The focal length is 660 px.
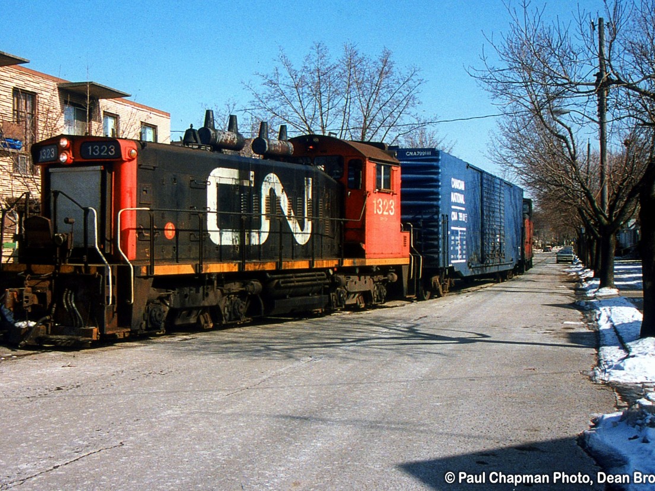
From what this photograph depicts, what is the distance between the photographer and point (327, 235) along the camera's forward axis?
15.3 meters

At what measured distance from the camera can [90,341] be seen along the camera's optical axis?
9879mm

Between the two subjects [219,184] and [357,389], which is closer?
[357,389]

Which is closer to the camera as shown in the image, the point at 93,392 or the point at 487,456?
the point at 487,456

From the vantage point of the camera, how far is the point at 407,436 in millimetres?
5803

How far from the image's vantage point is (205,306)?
11790 mm

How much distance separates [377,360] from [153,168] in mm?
4989

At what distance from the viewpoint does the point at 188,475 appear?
15.6 feet

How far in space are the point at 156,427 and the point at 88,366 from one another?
10.7ft

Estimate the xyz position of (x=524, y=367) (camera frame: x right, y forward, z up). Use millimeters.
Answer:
(2729, 9136, -1694)

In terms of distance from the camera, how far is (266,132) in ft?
46.8

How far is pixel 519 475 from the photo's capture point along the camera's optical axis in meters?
4.92

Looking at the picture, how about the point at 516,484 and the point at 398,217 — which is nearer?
the point at 516,484

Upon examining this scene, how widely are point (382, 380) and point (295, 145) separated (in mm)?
9024

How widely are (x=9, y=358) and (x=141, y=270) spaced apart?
221 cm

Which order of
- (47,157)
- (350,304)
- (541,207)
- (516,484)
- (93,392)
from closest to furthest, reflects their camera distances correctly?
(516,484), (93,392), (47,157), (350,304), (541,207)

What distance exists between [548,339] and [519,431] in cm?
634

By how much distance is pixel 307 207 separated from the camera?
14.7m

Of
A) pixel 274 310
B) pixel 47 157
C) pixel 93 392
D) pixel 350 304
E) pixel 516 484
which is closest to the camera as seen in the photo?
pixel 516 484

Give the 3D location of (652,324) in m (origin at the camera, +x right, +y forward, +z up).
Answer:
(5.56, 11.25, -1.36)

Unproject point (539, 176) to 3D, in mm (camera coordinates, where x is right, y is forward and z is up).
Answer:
(8718, 27059, 2845)

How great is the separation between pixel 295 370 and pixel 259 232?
516 cm

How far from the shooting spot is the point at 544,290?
2561 cm
